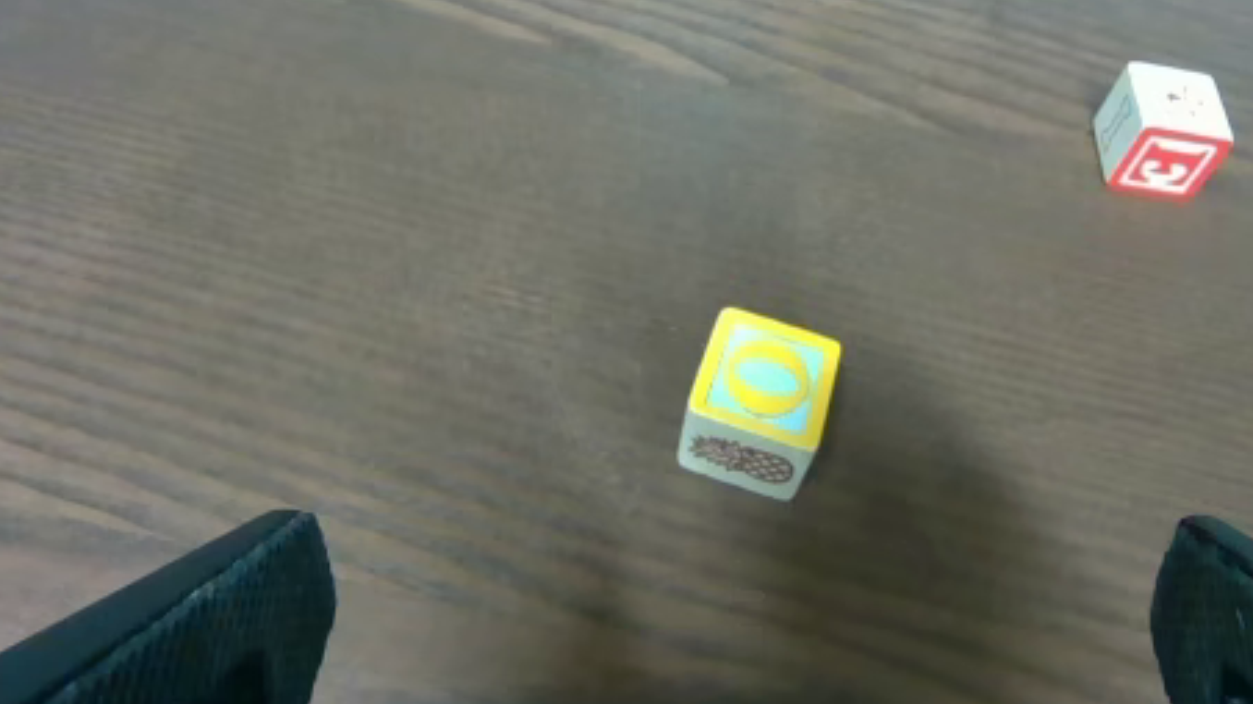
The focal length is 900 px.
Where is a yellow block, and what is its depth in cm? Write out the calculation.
Location: (763, 350)
Endpoints: (706, 357), (829, 398)
Apparent span = √((829 − 706)² + (398 − 357)²) = 130 px
Physical span ≈ 2.9 cm
Distance from the camera = focal length × physical span ÷ apparent span = 900 × 2.9 ÷ 130 = 20.1 cm
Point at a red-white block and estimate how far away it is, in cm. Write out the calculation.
Location: (1162, 134)
Endpoints: (1097, 120), (1230, 145)
Apparent span = √((1230 − 1097)² + (145 − 120)²) = 135 px
Physical span ≈ 4.3 cm
Distance from the camera = focal length × physical span ÷ apparent span = 900 × 4.3 ÷ 135 = 28.7 cm
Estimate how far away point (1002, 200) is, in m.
0.29
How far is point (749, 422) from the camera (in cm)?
19.9
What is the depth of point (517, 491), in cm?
21.2
